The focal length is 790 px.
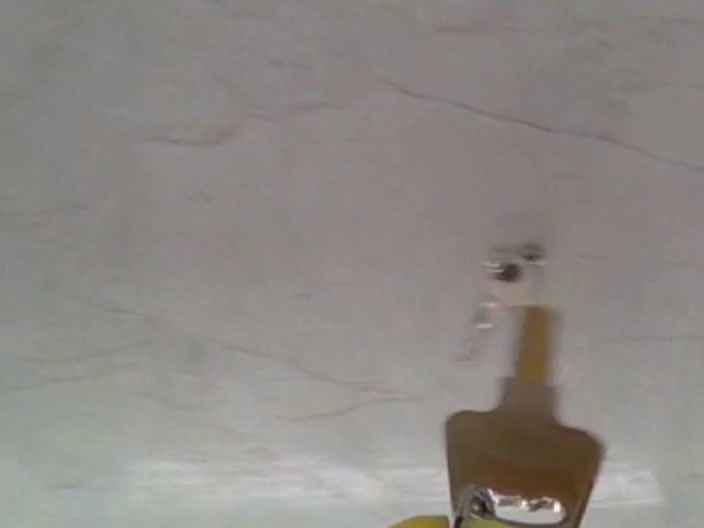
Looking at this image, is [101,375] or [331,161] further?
[101,375]

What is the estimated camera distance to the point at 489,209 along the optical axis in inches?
8.02

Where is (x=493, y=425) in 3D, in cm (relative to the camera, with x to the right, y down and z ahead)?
(3.9, 4.4, 21.2)

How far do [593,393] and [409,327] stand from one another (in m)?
0.053

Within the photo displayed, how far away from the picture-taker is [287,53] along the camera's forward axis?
0.685ft

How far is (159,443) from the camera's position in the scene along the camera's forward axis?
0.790ft

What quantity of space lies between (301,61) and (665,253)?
10.7 cm

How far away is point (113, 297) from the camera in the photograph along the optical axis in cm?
23.5

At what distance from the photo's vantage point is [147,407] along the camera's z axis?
239 mm

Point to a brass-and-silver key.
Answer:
(521, 447)

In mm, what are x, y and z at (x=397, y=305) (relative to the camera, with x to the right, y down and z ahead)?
(13, 11, 215)

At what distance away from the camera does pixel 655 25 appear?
185mm

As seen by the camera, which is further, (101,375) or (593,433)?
(101,375)

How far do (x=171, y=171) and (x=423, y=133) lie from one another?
0.071 metres

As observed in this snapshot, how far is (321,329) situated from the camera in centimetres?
22.1

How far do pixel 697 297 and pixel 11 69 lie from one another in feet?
0.644

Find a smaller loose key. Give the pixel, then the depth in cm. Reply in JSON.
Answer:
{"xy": [501, 287], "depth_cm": 20.7}

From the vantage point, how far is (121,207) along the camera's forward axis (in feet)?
0.750

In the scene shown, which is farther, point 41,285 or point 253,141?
point 41,285
